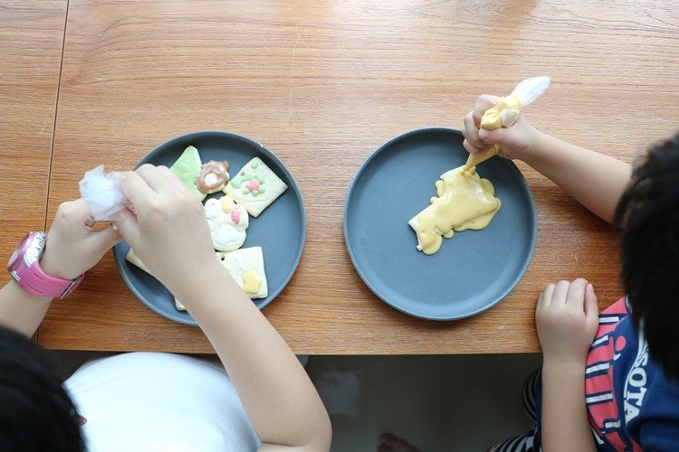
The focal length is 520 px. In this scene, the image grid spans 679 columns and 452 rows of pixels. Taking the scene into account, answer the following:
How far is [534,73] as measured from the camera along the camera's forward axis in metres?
0.86

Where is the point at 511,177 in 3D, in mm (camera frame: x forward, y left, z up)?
(834, -274, 77)

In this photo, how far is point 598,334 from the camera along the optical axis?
0.80 m

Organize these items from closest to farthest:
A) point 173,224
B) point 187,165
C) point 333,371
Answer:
point 173,224
point 187,165
point 333,371

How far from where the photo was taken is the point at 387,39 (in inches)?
34.1

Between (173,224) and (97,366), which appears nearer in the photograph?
(173,224)

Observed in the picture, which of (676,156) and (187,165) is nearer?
(676,156)

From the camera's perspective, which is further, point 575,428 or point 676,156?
point 575,428

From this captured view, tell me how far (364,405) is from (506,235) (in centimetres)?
70

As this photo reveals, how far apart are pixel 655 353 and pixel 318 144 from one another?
20.8 inches

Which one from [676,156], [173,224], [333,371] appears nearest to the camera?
[676,156]

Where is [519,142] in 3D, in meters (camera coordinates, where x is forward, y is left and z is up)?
(0.78, -0.27, 0.12)

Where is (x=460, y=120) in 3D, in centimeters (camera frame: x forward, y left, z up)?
(84, -19, 17)

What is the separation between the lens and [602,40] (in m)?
0.88

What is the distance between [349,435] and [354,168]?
79 centimetres

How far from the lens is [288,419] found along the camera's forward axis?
699mm

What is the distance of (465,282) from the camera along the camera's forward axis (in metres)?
0.81

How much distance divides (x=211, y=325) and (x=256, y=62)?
0.43 meters

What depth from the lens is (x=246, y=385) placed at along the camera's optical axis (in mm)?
706

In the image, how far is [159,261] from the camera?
2.26 feet

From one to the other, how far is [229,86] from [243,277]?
12.3 inches

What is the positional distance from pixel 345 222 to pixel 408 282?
0.14m

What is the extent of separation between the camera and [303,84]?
85cm
